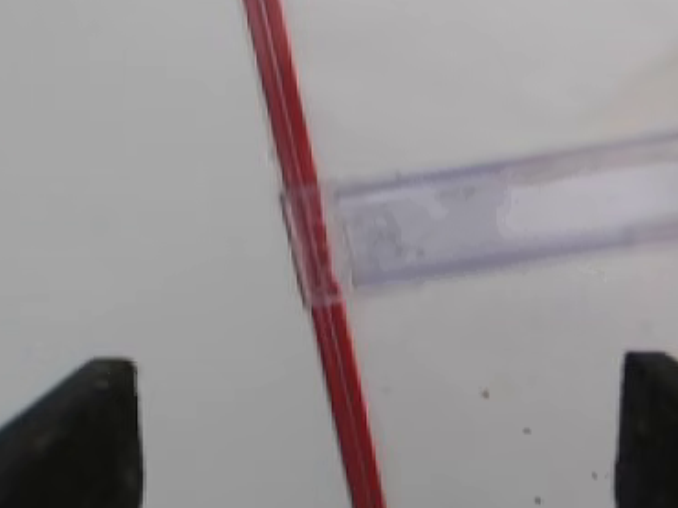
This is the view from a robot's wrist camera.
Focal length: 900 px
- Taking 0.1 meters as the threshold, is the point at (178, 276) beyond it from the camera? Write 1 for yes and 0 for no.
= 1
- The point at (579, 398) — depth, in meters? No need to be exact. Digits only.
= 0.29
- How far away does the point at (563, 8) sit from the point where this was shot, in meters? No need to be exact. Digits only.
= 0.25
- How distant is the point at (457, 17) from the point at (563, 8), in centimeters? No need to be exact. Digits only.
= 3
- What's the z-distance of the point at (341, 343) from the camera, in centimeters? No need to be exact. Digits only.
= 29
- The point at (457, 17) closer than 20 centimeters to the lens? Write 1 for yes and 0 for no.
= 0
